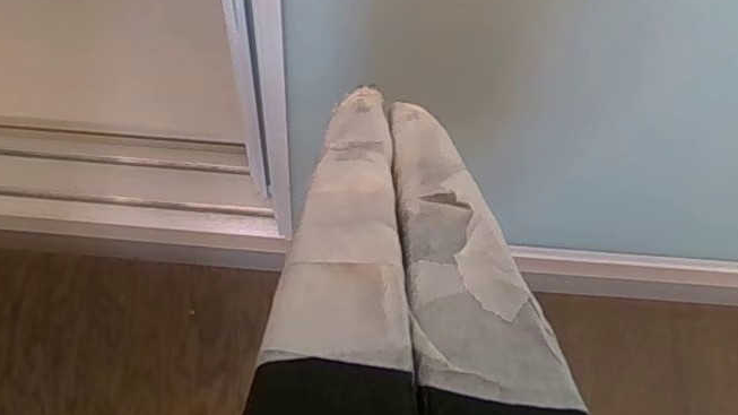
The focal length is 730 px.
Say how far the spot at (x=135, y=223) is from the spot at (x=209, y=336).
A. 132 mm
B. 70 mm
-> A
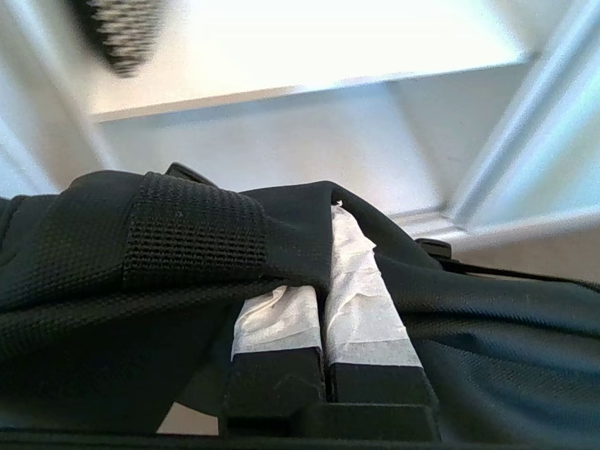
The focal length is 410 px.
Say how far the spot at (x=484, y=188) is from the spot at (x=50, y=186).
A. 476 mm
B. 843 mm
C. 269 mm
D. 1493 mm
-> B
